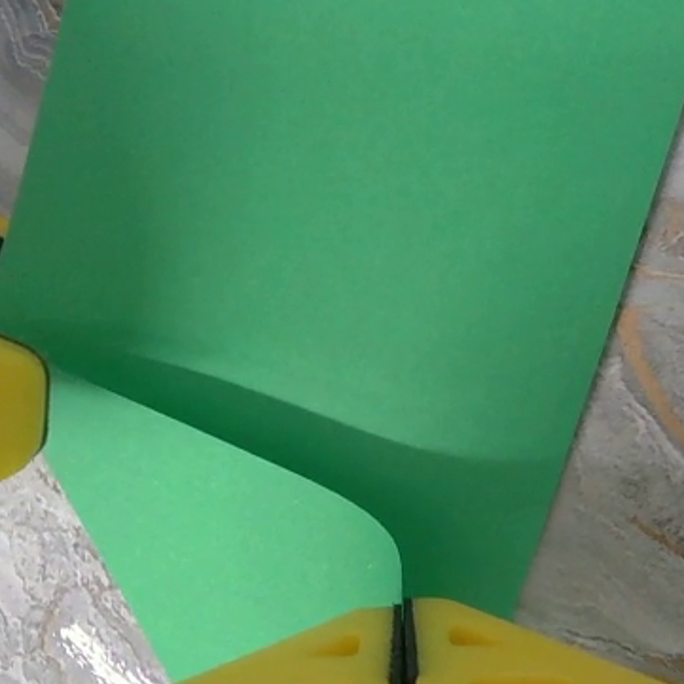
> Along the gripper's forward direction, how far do the fingertips have left to the green paper at x=349, y=148?
Around 0.050 meters
> L/R offset to the green paper at x=349, y=148 from the tips?
0.008 meters to the left
> in my own camera frame should I move up or down so I'm pointing straight at the green paper at x=349, y=148
Up
